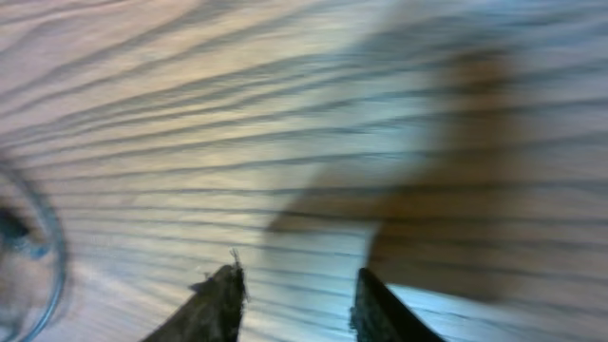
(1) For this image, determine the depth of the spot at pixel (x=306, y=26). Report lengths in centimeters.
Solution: 9.0 cm
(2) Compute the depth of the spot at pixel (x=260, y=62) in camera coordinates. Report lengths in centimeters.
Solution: 9.8 cm
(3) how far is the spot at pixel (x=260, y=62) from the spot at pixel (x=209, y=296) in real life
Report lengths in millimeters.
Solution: 69 mm
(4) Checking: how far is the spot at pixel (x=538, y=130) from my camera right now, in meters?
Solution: 0.074 m
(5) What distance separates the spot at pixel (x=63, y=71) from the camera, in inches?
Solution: 5.3 in
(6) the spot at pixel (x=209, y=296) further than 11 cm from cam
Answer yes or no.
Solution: no
